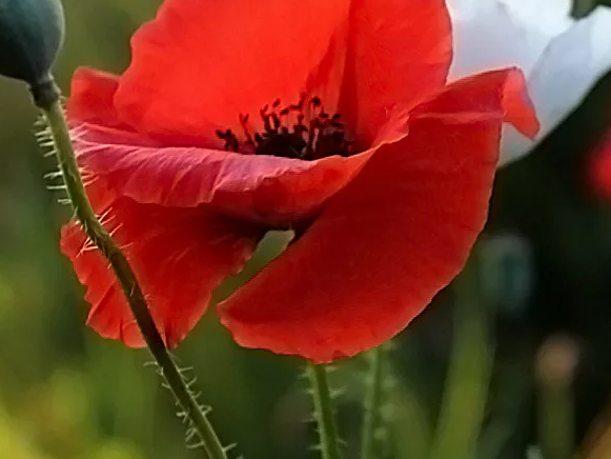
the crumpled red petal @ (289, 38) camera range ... 13.6 in
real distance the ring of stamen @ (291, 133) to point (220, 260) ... 1.2 in
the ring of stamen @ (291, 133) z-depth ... 13.8 in
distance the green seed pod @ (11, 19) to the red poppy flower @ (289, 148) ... 2.2 in
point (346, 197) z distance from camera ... 12.7 in
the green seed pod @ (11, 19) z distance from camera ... 12.0 in
